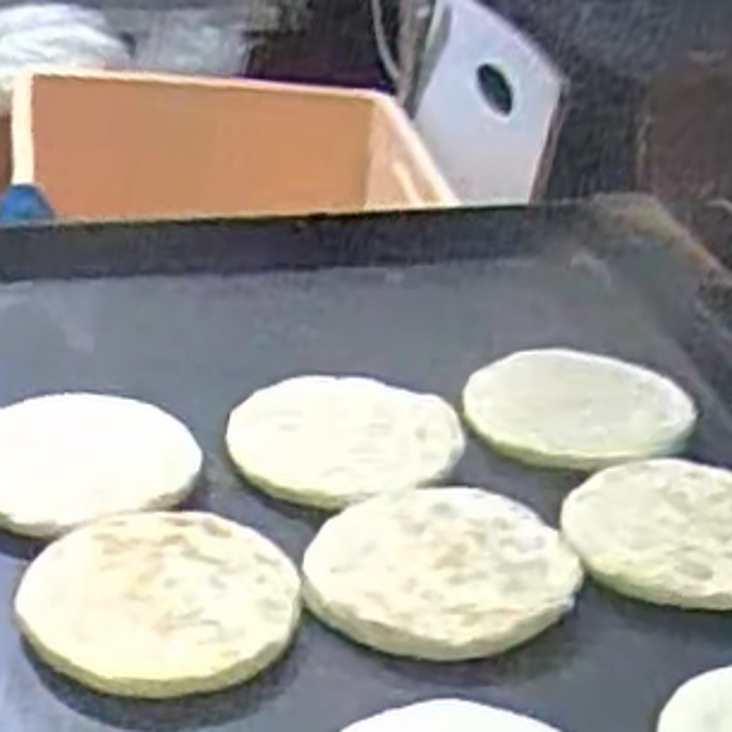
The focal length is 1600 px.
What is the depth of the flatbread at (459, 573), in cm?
77.2
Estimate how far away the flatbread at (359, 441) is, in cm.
87.9
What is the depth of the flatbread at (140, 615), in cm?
73.9
